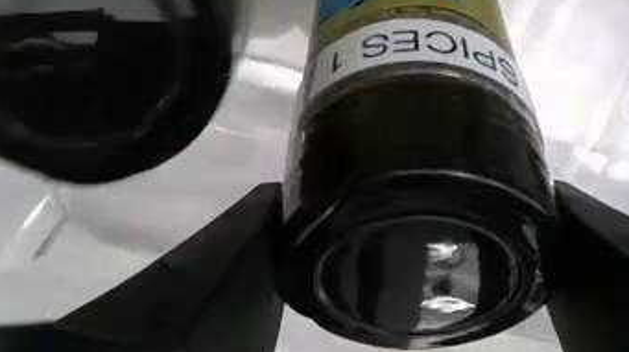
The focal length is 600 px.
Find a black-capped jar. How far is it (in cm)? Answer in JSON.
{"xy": [417, 148], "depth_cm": 8.2}
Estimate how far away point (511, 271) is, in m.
0.085
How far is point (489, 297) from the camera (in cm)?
8.8
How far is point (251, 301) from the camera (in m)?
0.078
